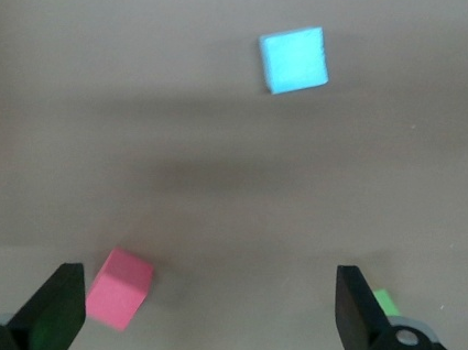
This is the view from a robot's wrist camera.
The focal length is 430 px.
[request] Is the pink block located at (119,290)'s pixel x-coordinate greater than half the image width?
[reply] no
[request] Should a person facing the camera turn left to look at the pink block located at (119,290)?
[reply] no
